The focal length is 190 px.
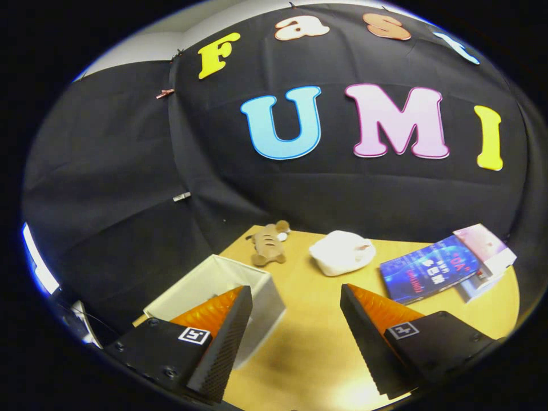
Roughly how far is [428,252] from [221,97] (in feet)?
3.443

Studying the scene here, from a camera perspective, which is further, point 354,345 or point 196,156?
point 196,156

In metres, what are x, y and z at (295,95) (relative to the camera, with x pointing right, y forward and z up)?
(0.064, 0.574, 0.468)

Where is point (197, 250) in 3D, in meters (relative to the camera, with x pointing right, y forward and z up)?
(-0.451, 1.003, -0.291)

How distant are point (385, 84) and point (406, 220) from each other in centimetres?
58.1

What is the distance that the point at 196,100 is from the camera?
77.9 cm

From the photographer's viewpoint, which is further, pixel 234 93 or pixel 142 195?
pixel 142 195

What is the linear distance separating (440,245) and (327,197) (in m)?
0.460

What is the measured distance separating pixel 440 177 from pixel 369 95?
1.347 ft

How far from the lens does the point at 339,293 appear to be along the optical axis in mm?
416

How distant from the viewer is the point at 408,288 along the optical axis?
311mm

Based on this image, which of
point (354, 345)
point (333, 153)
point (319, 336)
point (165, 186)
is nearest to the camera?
point (354, 345)

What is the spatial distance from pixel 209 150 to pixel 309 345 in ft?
3.203

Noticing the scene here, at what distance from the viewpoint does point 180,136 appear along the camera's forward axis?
898 mm

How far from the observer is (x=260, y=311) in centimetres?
31.7

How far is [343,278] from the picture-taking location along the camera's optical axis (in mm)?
465

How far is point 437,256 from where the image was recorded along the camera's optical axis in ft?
1.089

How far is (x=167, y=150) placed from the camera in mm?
884

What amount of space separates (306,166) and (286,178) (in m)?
0.108

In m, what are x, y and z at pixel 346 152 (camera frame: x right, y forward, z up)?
(0.247, 0.591, 0.214)

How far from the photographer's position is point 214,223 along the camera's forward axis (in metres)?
1.058

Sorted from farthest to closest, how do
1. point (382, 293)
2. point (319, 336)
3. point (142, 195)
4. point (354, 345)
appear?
point (142, 195) → point (382, 293) → point (319, 336) → point (354, 345)

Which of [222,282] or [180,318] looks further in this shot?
[222,282]
